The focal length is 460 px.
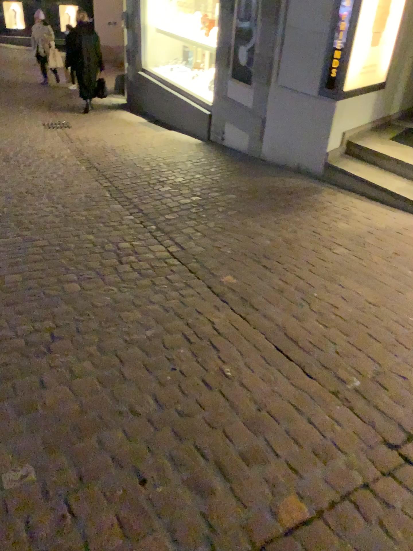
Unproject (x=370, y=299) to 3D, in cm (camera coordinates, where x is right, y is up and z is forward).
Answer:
(90, -16, 249)

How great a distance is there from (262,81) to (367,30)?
1.11 m

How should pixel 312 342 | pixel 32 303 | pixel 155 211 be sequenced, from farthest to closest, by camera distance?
1. pixel 155 211
2. pixel 32 303
3. pixel 312 342

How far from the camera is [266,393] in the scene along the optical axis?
1842 millimetres

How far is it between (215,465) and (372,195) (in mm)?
2943

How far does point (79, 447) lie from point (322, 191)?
3096 mm

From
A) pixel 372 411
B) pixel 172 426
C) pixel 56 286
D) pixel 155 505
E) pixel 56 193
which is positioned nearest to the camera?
pixel 155 505

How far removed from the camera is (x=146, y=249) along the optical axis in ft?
9.88

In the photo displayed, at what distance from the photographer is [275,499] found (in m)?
1.41

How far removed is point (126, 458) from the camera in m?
1.51

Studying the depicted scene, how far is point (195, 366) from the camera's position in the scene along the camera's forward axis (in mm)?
1967

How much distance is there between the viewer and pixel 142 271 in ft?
8.95

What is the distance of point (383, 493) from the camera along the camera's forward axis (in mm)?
1465

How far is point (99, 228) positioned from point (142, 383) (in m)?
1.72

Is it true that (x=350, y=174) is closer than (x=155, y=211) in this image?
No

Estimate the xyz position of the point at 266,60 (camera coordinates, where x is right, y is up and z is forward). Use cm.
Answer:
(60, 206, 448)

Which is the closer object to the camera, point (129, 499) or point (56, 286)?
point (129, 499)

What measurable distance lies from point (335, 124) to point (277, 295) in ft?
7.75

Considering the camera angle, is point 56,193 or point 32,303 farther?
point 56,193

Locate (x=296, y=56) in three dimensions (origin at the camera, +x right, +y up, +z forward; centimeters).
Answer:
(83, 194, 414)

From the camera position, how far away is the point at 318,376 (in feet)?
6.41

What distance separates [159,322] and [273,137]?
2993 millimetres

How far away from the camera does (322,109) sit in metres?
4.02
